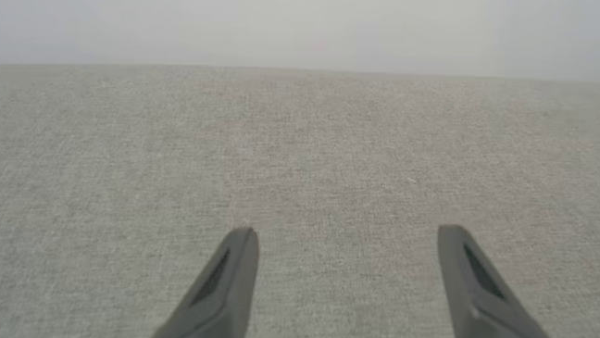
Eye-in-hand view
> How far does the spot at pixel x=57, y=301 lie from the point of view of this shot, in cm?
Around 17.6 cm.
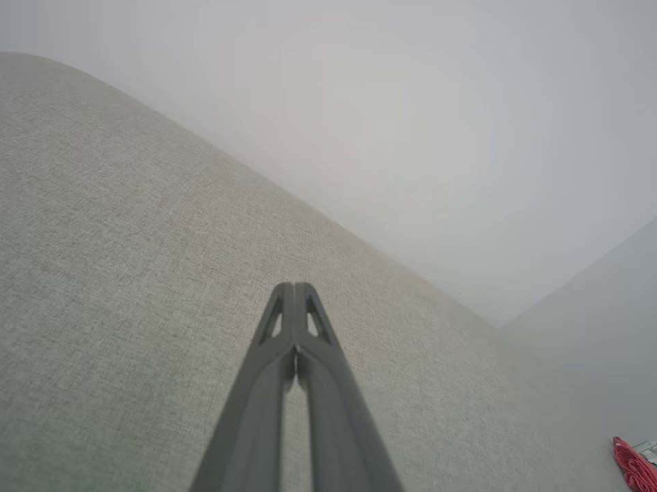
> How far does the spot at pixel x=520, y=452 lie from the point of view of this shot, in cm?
Around 31.8 cm.
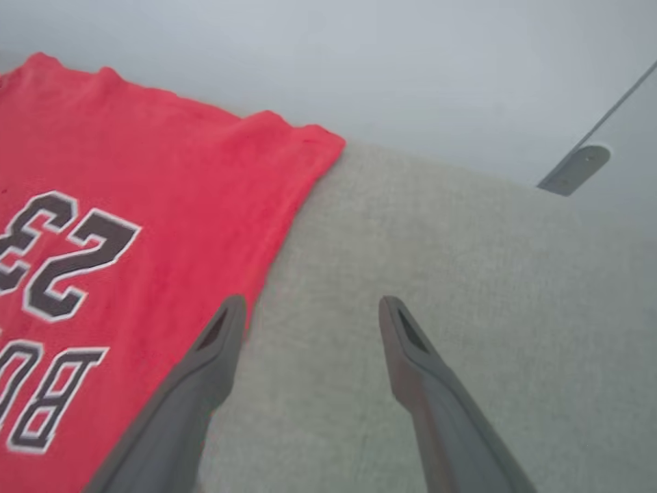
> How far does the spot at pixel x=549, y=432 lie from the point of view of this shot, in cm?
Around 22.2 cm.
